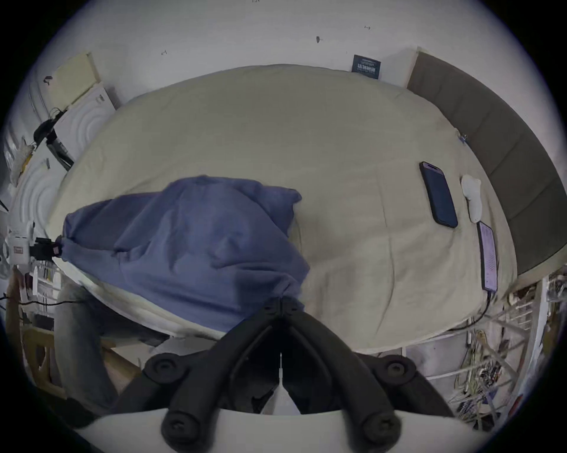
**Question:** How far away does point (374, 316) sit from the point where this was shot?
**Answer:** Estimated at 166 millimeters.

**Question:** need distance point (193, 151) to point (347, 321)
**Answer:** 374 millimeters

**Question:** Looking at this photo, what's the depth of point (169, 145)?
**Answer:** Somewhere near 291 millimeters.

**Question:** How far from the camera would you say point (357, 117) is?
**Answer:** Roughly 331 millimeters.

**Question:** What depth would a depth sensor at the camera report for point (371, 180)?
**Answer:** Roughly 244 millimeters.

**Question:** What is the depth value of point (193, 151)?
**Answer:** About 276 millimeters.

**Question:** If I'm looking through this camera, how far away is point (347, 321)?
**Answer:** Roughly 165 millimeters.

